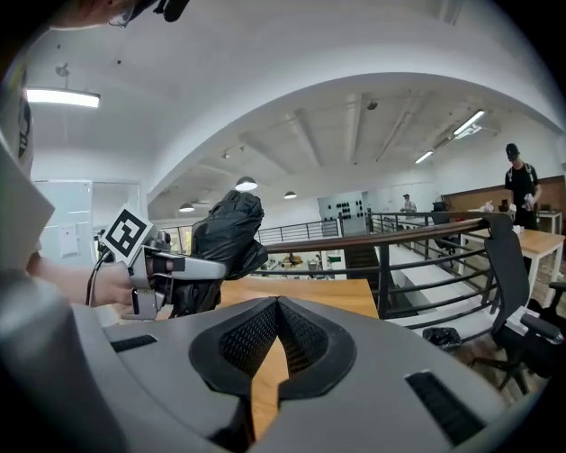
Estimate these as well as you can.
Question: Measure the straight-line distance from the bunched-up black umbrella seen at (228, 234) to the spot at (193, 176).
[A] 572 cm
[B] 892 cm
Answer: [A] 572 cm

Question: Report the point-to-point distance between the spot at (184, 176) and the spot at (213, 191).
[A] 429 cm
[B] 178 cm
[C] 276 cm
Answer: [B] 178 cm

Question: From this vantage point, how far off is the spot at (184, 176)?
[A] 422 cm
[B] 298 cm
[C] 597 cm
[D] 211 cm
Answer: [A] 422 cm

